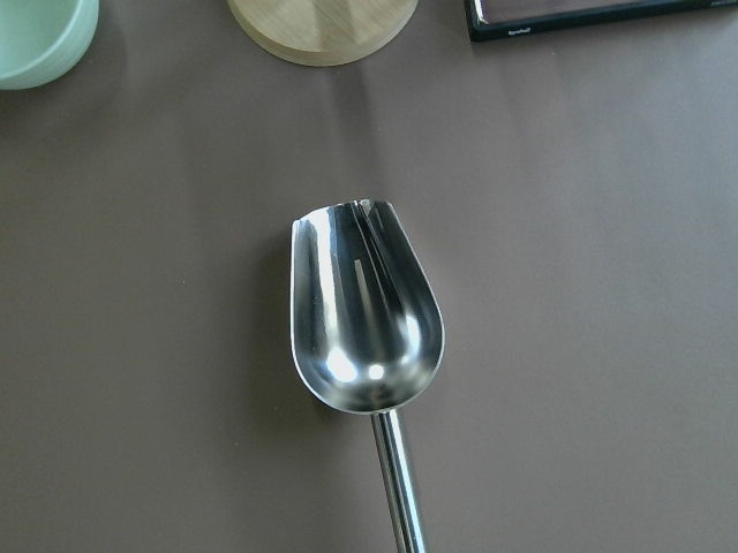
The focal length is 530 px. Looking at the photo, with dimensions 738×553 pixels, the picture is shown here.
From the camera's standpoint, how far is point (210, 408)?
37.8 cm

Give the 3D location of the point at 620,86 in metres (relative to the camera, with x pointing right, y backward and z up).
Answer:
(0.180, -0.383, 0.135)

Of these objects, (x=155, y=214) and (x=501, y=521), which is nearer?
(x=501, y=521)

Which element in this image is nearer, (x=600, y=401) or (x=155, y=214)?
(x=600, y=401)

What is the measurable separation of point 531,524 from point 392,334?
0.528 feet

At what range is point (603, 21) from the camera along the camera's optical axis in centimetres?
38.4

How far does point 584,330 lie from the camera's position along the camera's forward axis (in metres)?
0.371

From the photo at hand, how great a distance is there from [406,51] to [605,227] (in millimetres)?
192

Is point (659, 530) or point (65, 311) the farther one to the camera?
point (65, 311)

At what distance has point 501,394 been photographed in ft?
1.214

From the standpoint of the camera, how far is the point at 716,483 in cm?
35.9

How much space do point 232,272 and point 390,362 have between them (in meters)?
0.131

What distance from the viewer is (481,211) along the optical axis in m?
0.380

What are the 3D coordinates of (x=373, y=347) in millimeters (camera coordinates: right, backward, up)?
(2, -356, -49)

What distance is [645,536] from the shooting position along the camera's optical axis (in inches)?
14.11

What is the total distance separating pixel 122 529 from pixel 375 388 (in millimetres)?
208

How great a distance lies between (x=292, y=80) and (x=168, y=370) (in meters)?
0.229

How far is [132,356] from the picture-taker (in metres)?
0.383

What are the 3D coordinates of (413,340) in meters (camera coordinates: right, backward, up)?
(0.028, -0.349, -0.043)

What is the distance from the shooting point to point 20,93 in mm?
401

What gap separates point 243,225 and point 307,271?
0.067 m
